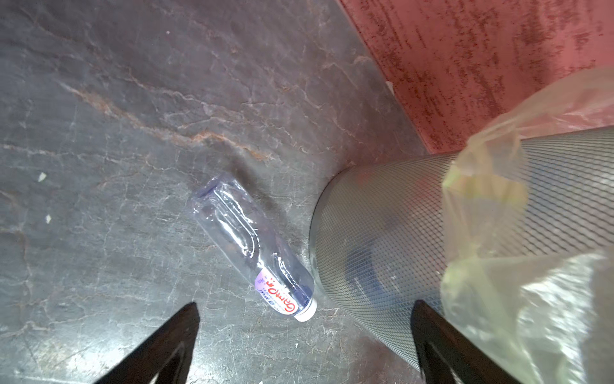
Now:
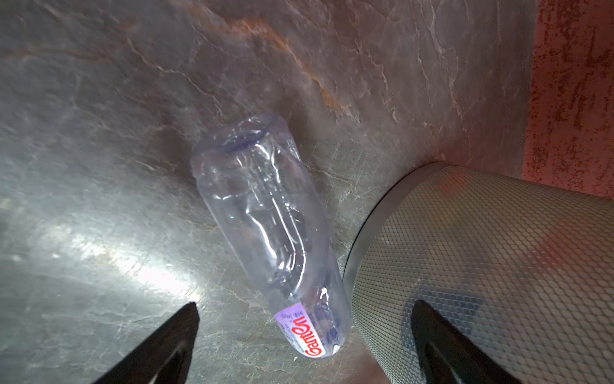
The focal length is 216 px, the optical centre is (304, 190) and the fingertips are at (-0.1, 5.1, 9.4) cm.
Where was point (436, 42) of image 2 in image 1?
[312, 104]
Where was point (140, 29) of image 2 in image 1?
[150, 155]
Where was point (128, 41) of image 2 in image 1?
[146, 162]
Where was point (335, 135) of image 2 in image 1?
[268, 172]
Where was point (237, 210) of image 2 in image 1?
[214, 222]
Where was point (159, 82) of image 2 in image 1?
[163, 175]
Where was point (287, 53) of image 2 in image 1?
[225, 140]
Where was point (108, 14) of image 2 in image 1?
[136, 154]
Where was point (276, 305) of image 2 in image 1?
[253, 277]
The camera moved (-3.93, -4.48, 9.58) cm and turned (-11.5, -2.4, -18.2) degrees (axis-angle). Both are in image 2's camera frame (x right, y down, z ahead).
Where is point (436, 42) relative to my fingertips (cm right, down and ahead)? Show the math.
Match in image 1: (312, 104)
Lens distortion: small
Without the rotation = (312, 104) rotated by (11.5, 2.4, 18.2) degrees = (359, 58)
Disparity in x = 359 - 436 = -77 px
Pixels from centre = 359 - 304 = 55 px
Depth = (focal length * move right - pixels from centre * move ahead) / disparity = (216 * (-3.93) - 55 * 9.58) / (-77) = (-848.88 - 526.9) / (-77) = -1375.78 / (-77) = 17.9 cm
Right of the camera: about 10.9 cm
Down from the camera: about -11.5 cm
Offset = (right, down, depth) - fingertips = (10.9, -11.5, 17.9) - (-0.1, 5.1, 9.4) = (11.0, -16.6, 8.5) cm
If I closed now, would that point be between the fingertips? no
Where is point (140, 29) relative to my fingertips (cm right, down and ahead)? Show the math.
Match in image 1: (150, 155)
Lens distortion: small
Without the rotation = (150, 155) rotated by (11.5, 2.4, 18.2) degrees = (178, 62)
Disparity in x = 178 - 140 = 38 px
Pixels from centre = 178 - 304 = -126 px
Depth = (focal length * move right - pixels from centre * move ahead) / disparity = (216 * (-3.93) - (-126) * 9.58) / 38 = (-848.88 - (-1207.08)) / 38 = 358.2 / 38 = 9.4 cm
Right of the camera: about -7.1 cm
Down from the camera: about -6.6 cm
Offset = (right, down, depth) - fingertips = (-7.1, -6.6, 9.4) - (-0.1, 5.1, 9.4) = (-7.0, -11.7, 0.0) cm
If I closed now, would that point be between the fingertips? no
